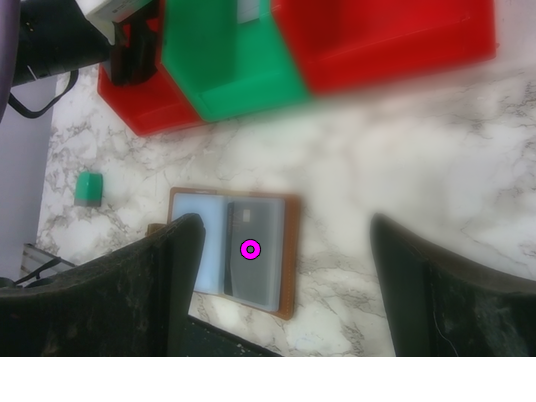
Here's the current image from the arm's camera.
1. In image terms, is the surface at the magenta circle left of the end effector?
yes
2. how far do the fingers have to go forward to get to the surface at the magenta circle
about 5.4 cm
